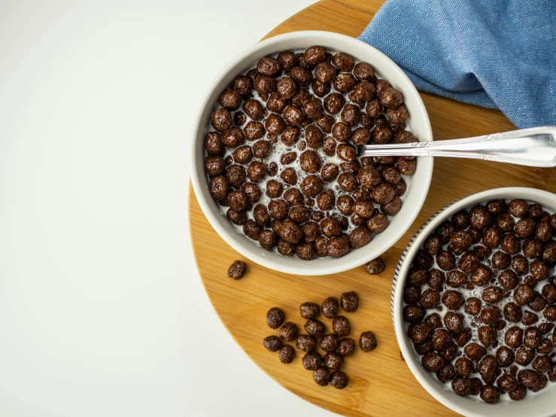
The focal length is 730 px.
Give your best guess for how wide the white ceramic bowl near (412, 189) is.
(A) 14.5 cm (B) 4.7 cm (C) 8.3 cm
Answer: A
